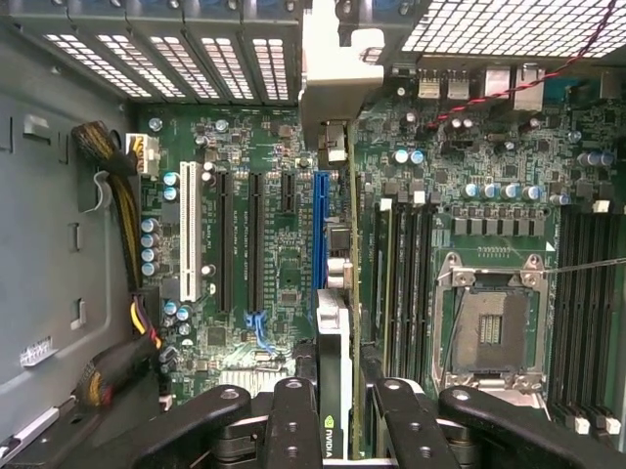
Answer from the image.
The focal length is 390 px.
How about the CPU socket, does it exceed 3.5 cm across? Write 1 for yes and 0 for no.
1
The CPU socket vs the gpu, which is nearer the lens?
gpu
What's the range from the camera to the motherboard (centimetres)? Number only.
25.1
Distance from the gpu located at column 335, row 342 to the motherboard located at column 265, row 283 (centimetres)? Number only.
12.6
